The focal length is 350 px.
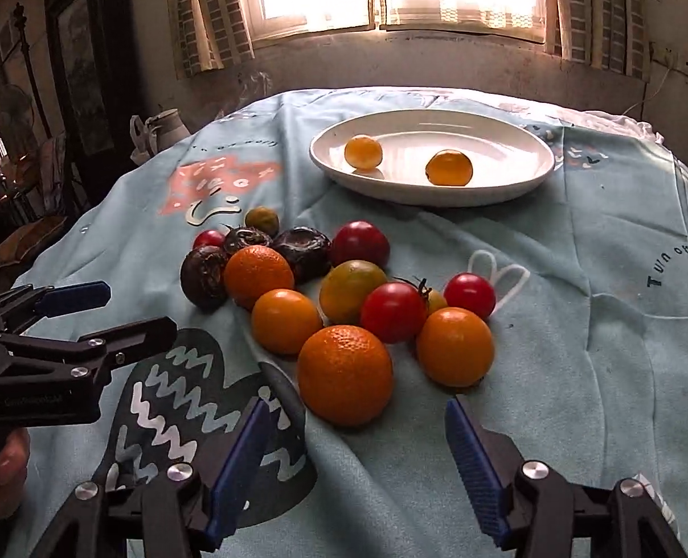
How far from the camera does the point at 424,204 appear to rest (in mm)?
272

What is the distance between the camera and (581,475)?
10.6 centimetres

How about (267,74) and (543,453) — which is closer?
(543,453)

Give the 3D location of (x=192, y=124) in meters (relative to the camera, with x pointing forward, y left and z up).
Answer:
(1.394, 0.693, 0.723)

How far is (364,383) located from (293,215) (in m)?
0.188

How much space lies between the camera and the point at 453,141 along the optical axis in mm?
396

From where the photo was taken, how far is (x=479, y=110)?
0.514 m

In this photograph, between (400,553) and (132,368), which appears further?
(132,368)

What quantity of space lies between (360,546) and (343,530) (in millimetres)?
12

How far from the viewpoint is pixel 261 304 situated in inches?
7.41

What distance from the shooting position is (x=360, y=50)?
3.363ft

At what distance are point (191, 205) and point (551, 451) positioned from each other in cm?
39.0

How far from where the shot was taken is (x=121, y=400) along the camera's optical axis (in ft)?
0.579

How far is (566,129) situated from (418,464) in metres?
0.456

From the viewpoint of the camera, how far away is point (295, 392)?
0.514 feet

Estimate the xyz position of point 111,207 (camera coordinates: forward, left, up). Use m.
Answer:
(0.381, 0.305, 0.102)

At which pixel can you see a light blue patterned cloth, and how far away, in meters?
(592, 341), 0.166 meters

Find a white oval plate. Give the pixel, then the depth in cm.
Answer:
(529,182), 25.2 cm

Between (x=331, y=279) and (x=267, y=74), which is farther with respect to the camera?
(x=267, y=74)
